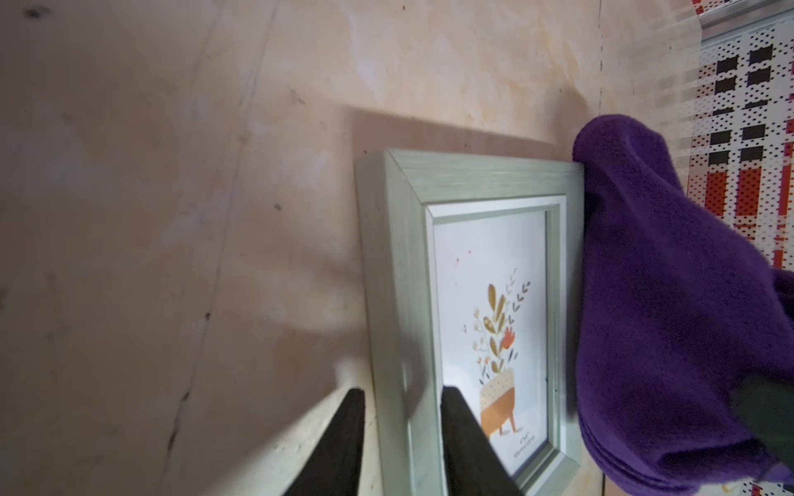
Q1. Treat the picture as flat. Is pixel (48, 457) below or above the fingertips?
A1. below

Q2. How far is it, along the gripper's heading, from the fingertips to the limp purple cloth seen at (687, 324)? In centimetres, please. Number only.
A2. 4.2

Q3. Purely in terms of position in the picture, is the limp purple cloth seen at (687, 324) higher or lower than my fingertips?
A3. higher

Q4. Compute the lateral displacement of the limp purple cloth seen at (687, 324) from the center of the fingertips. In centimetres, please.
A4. right: 14.1

